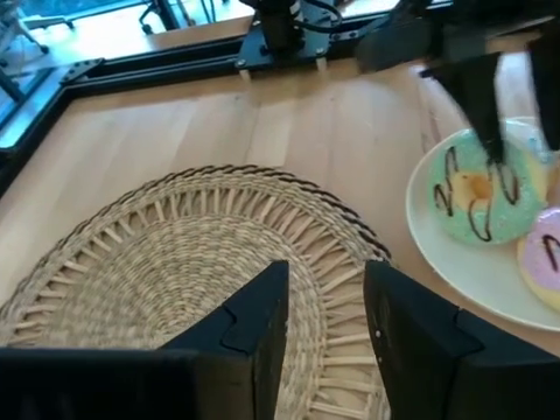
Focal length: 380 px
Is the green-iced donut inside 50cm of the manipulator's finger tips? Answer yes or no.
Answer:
yes
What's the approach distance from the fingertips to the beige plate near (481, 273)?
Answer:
15.5cm
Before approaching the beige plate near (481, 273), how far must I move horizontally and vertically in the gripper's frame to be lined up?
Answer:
13.7cm right, then 8.5cm down
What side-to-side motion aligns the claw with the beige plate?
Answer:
13.7cm right
